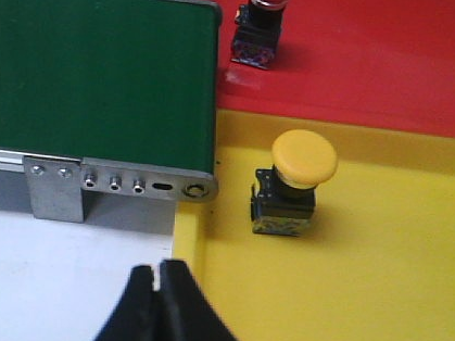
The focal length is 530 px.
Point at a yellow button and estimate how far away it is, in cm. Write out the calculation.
Location: (305, 160)
Edges: (291, 130), (317, 184)
Span in the image = sqrt((317 - 291)**2 + (184 - 130)**2) = 60 px
True span ~ 3.6 cm
Distance from the camera = focal length * true span / span in the image = 530 * 3.6 / 60 = 31.8 cm
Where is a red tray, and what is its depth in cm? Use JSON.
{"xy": [392, 40], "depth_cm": 48.9}
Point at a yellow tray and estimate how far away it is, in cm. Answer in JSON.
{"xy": [373, 312], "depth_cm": 33.5}
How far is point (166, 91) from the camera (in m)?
0.342
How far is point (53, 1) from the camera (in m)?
0.382
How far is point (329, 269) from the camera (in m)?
0.350
